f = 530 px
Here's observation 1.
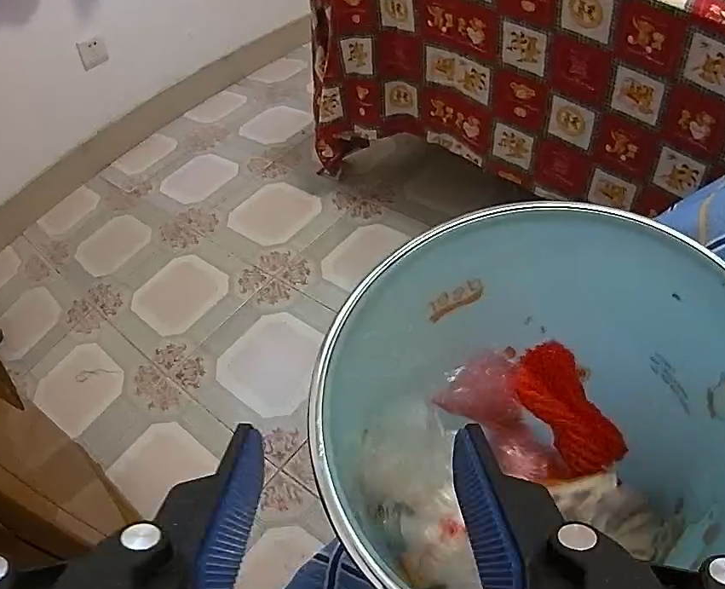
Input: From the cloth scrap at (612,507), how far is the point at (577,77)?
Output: 0.655 metres
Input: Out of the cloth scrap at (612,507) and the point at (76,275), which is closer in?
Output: the cloth scrap at (612,507)
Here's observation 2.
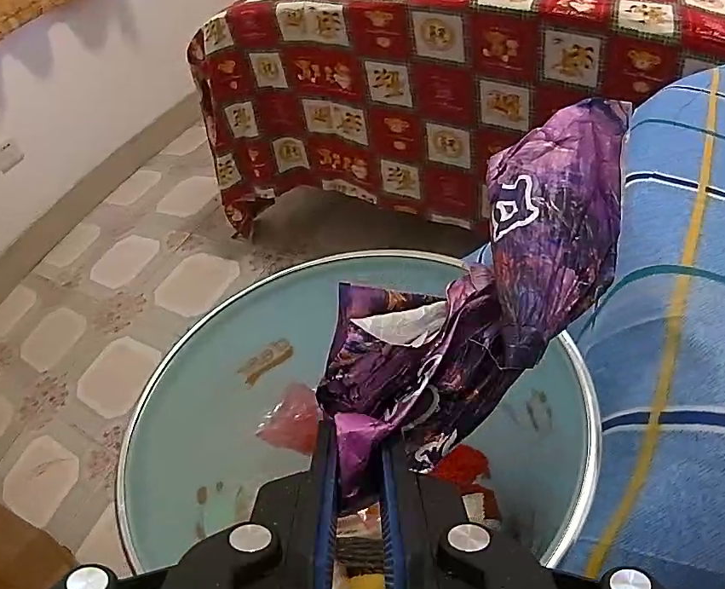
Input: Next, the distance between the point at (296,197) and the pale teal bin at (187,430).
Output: 1.173 metres
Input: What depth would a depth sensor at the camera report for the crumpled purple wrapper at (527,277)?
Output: 0.137 metres
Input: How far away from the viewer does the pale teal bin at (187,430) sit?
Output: 0.276 metres
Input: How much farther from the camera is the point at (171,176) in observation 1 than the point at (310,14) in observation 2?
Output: 0.610 metres
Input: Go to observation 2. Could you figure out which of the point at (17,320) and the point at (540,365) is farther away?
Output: the point at (17,320)
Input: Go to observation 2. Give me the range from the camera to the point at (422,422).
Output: 0.123 metres
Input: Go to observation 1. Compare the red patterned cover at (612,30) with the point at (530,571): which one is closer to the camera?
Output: the point at (530,571)
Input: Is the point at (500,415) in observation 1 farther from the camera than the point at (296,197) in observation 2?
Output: no
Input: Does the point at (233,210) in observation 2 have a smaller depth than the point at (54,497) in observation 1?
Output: no
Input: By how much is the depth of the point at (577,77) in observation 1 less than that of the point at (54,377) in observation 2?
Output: 0.391 metres
